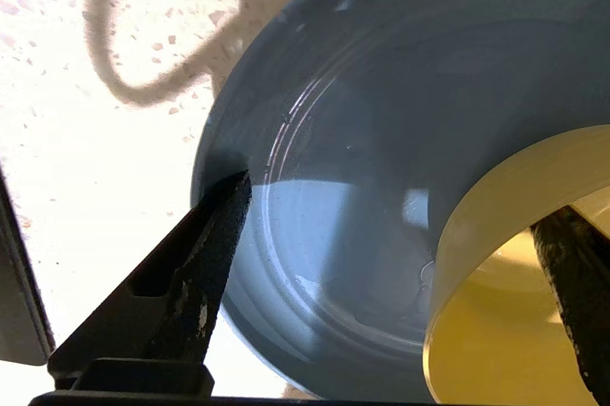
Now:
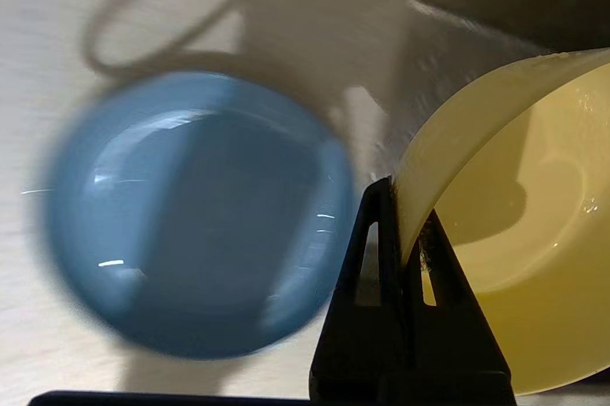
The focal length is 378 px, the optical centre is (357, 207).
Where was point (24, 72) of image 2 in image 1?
out of view
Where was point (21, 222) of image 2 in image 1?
[189, 180]
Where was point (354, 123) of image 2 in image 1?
out of view
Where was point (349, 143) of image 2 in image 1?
out of view
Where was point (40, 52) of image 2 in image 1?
out of view
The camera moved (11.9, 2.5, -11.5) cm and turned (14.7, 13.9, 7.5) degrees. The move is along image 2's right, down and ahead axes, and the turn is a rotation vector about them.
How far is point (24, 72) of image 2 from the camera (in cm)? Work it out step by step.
Same point in image 1: out of view, so can't triangulate
Depth ≈ 21.5 cm
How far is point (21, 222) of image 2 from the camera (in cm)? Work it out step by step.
Same point in image 1: (189, 180)
Lens distortion: too large to triangulate
Depth ≈ 23.9 cm
